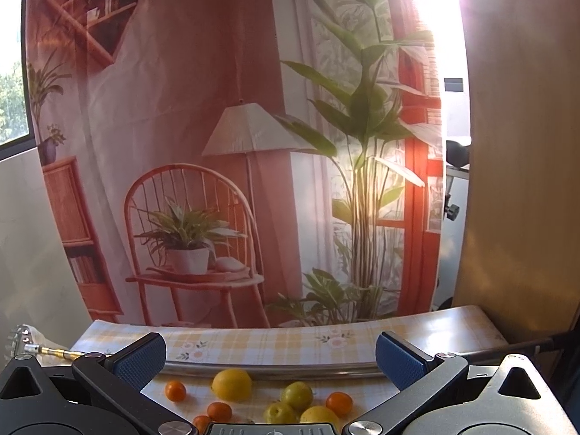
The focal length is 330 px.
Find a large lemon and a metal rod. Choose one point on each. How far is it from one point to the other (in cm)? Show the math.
Large lemon: pixel (231, 384), depth ≈ 47.1 cm
Metal rod: pixel (276, 370), depth ≈ 51.1 cm
Difference across the image ≈ 7.0 cm
Depth difference = 51.1 - 47.1 = 4.0 cm
Straight-line distance = sqrt(difference across the image^2 + depth difference^2) = sqrt(7.0^2 + 4.0^2) = 8.1 cm
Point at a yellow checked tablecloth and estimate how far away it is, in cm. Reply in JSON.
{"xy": [268, 341], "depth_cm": 62.8}
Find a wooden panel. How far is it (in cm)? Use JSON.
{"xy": [533, 151], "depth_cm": 41.9}
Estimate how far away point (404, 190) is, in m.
0.742
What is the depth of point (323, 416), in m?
0.388
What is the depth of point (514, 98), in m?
0.410
